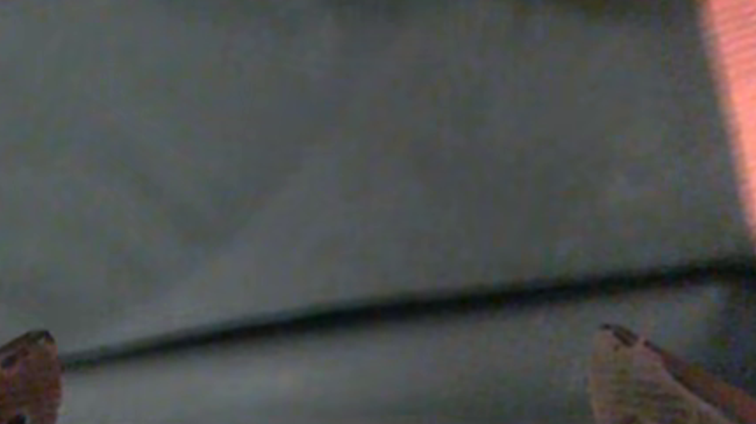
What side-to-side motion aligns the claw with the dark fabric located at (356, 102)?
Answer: right by 13 mm
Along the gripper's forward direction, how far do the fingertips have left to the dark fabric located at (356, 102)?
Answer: 129 mm
